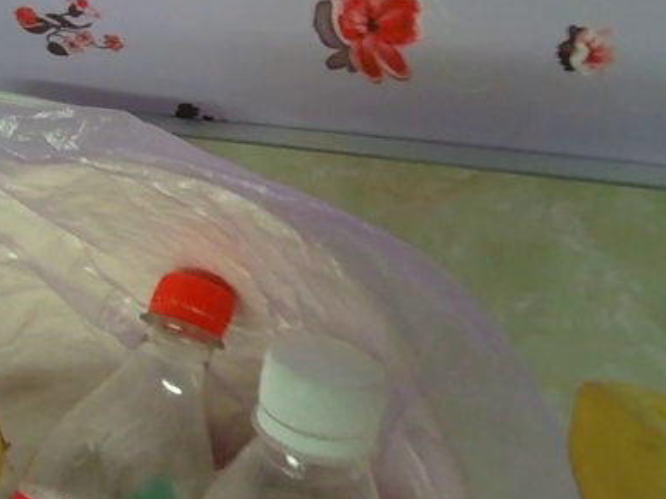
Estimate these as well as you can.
Prompt: How wide is the red cap at (x=194, y=297), for grasping purposes? I need it in inches.
Response: 0.8 inches

Prompt: Which is nearest the camera out of the red cap at (x=194, y=297) and the white cap at (x=321, y=387)?
Response: the white cap

Prompt: Find the distance between the red-capped bottle at (x=111, y=491) and the camera. I need it in inches.
Response: 7.9 inches

Prompt: What would a ruler say the red cap at (x=194, y=297) is, lengthwise? I need it in inches.
Response: 1.1 inches

